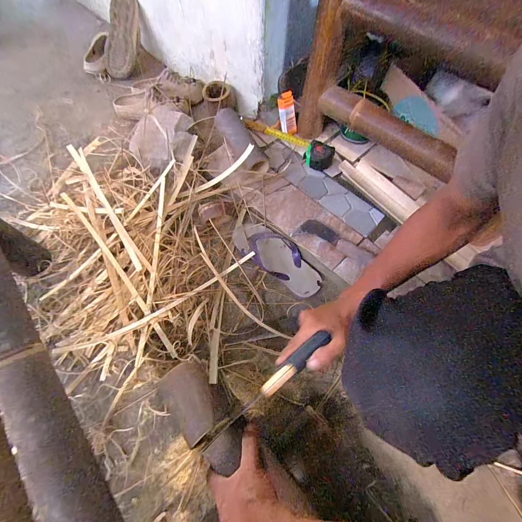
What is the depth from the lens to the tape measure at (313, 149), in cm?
78.7
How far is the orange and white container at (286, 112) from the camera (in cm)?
77.7
